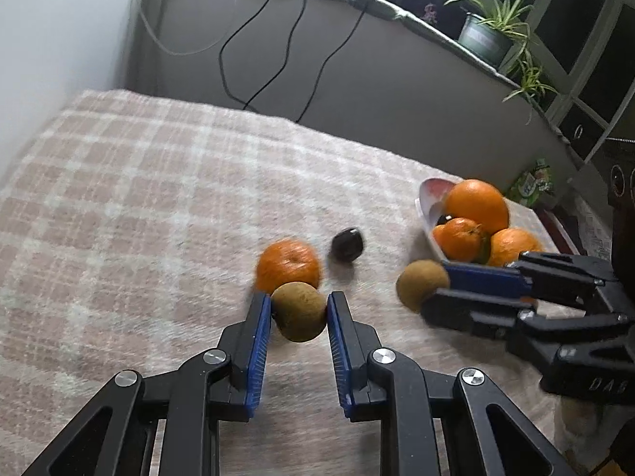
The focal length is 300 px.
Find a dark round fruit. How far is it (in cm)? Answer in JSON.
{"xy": [348, 244], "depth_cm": 20.4}
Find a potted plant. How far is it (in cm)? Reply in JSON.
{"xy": [490, 31], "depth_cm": 51.9}
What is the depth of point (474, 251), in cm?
19.8
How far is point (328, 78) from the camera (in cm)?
55.5
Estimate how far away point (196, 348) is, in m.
0.14
